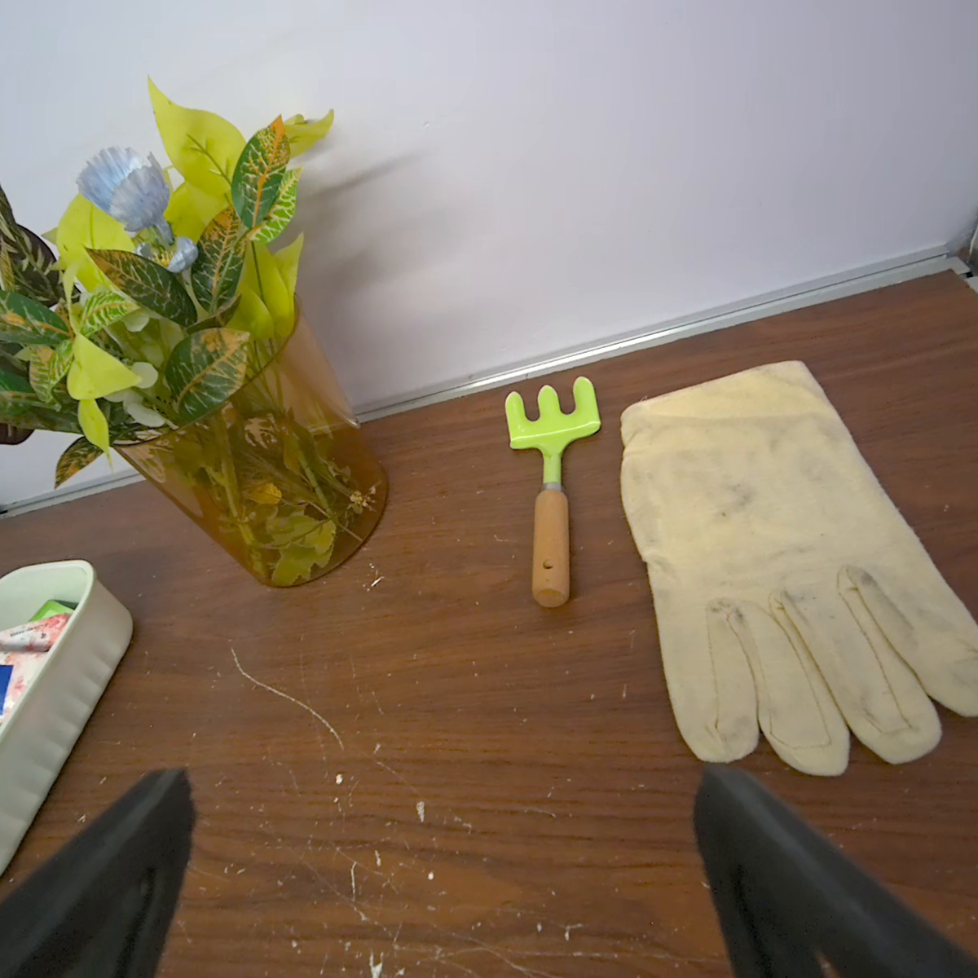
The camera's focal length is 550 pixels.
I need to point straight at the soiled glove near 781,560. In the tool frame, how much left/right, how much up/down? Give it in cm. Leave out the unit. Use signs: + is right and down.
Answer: (19.4, 8.0)
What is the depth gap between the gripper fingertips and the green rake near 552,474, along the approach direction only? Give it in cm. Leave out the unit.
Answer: 31.5
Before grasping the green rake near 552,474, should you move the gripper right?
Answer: Yes.
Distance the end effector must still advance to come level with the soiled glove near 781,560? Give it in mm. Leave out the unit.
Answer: 196
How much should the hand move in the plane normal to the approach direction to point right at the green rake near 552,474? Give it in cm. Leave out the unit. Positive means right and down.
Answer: (9.5, 8.7)
